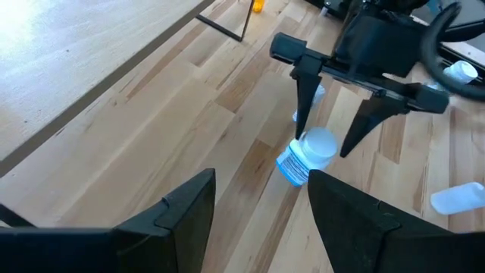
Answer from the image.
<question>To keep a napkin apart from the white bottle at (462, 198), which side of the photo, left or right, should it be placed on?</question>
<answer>left</answer>
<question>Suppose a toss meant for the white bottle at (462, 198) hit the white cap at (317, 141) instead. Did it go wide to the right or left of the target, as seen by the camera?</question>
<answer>left</answer>
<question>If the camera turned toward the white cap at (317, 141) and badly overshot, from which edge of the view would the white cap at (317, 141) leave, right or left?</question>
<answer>left</answer>
